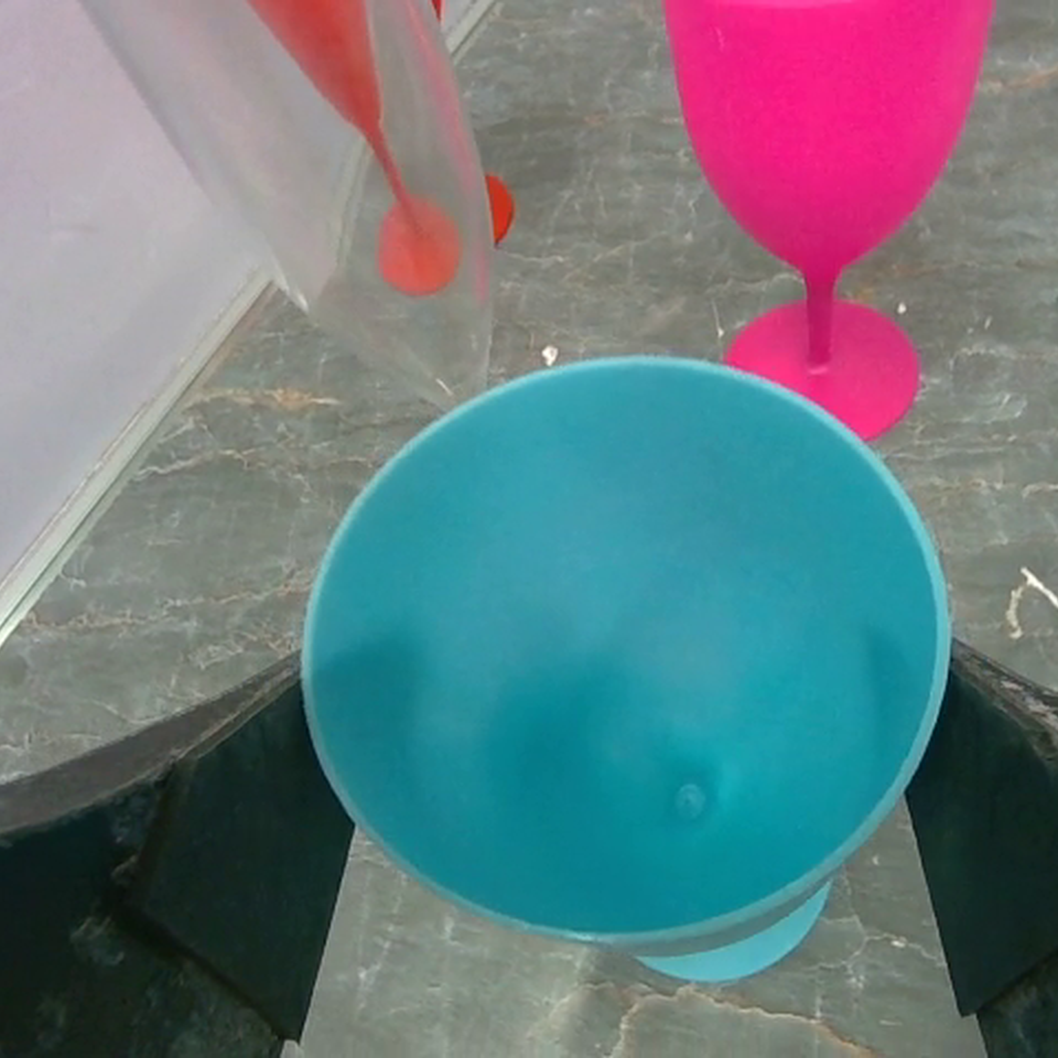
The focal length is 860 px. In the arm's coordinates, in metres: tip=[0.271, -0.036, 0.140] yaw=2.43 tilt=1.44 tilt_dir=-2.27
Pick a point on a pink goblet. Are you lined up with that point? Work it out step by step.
Pink goblet: at (823, 104)
Where the gripper would land if it went straight down: (648, 699)
Gap right in the image ≈ 0.047 m
Gap up in the image ≈ 0.123 m
Image right, in the arm's axes = (cos(yaw), sin(yaw)) = (cos(2.43), sin(2.43)) = (-0.757, 0.653)
Image up, in the arm's axes = (-sin(yaw), cos(yaw)) = (-0.653, -0.757)
Move = gap right × image right + gap up × image up = 0.047 × (-0.757, 0.653) + 0.123 × (-0.653, -0.757) = (-0.116, -0.062) m
Target = tip + move = (0.271, -0.036) + (-0.116, -0.062) = (0.155, -0.098) m
Length of the move = √((-0.116)² + (-0.062)²) = 0.132 m
Lined up (within 0.02 m)? 0.132 ≥ 0.02, so no
